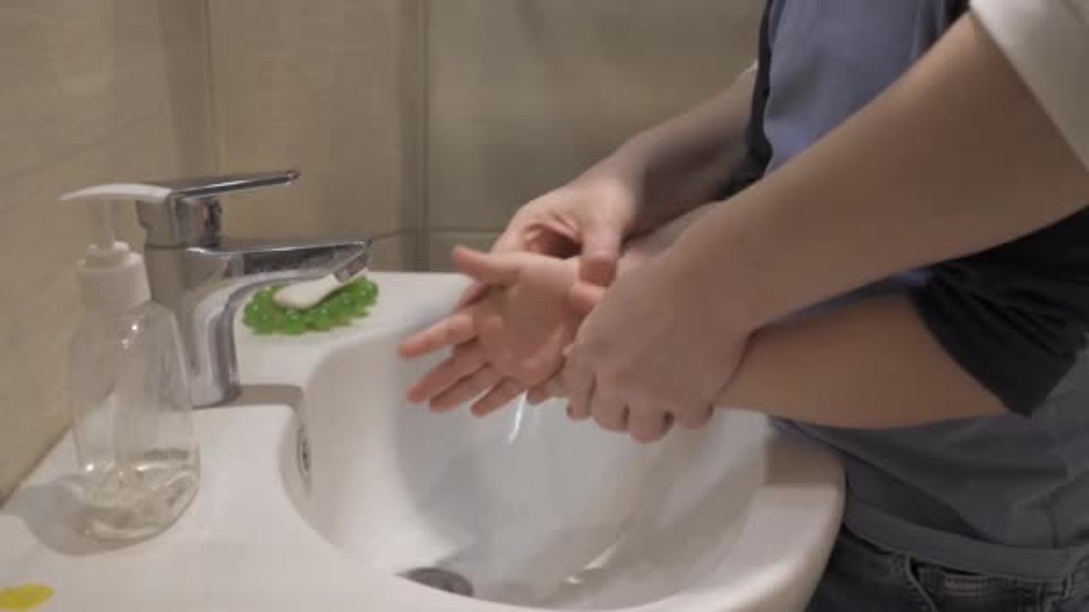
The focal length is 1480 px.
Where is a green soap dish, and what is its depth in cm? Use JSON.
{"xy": [314, 315], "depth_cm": 99.9}
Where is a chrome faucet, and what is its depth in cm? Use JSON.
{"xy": [222, 271], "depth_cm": 84.5}
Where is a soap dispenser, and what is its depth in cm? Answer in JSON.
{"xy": [126, 392], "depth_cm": 79.7}
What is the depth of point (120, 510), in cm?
75.9
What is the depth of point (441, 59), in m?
1.19
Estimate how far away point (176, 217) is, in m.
0.83
